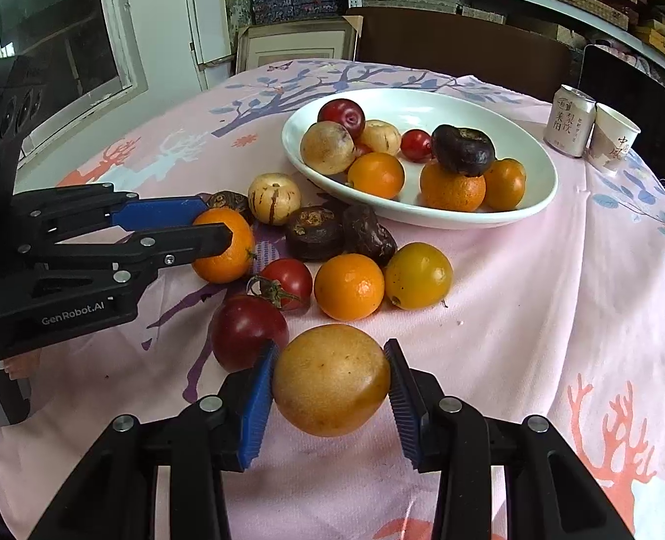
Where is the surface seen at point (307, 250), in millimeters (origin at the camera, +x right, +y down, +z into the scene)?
(-16, -12, 188)

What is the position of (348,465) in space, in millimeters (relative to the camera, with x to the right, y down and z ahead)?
(7, 87, 114)

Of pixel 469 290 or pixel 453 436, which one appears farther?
pixel 469 290

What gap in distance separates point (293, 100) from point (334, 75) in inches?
6.11

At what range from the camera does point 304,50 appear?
1061 millimetres

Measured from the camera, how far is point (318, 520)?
0.318ft

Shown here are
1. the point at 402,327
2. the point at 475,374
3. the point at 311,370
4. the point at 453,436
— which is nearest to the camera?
the point at 453,436

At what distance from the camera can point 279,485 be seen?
4.28 inches

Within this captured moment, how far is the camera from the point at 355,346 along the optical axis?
0.103 meters

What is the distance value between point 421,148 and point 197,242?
20.3cm

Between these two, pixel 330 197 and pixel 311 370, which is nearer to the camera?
pixel 311 370

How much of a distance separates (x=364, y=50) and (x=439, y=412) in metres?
1.318

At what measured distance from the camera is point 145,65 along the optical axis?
90.8cm

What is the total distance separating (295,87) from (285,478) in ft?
1.731

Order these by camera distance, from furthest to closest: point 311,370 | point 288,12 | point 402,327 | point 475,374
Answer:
point 288,12, point 402,327, point 475,374, point 311,370

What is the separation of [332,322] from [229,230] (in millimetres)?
75

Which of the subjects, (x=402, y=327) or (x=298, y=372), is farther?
(x=402, y=327)

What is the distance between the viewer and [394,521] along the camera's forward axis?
0.093 m

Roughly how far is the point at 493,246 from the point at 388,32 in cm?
116.4

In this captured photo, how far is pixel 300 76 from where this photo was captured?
495 millimetres

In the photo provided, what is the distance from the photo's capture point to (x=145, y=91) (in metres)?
0.983

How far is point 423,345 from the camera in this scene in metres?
0.155

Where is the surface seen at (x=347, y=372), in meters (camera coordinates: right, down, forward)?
(0.005, 0.033, 0.095)
